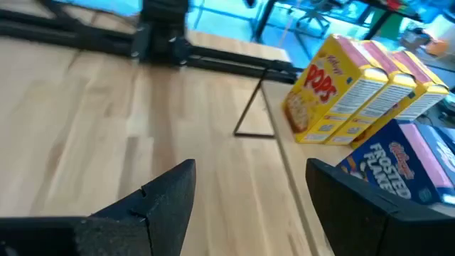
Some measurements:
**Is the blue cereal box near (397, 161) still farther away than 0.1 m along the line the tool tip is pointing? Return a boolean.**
false

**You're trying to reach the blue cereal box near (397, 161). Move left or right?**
right

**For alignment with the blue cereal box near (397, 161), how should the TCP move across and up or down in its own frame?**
0.117 m to the right, then 0.031 m down

